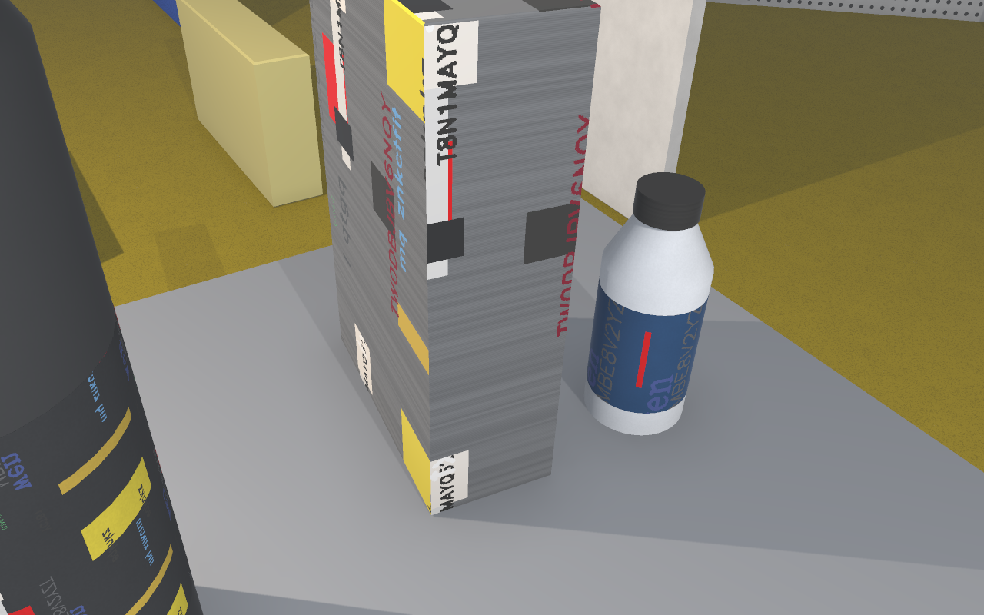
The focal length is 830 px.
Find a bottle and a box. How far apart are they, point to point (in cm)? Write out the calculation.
Bottle: at (649, 308), depth ≈ 37.1 cm
Box: at (457, 221), depth ≈ 28.7 cm
Gap in the image plane ≈ 8.8 cm
Depth gap = 37.1 − 28.7 = 8.4 cm
Straight-line distance = √(gap in the image plane² + depth gap²) = √(8.8² + 8.4²) = 12.2 cm
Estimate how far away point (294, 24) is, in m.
2.85
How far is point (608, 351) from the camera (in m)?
0.40
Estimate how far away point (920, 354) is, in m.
1.48
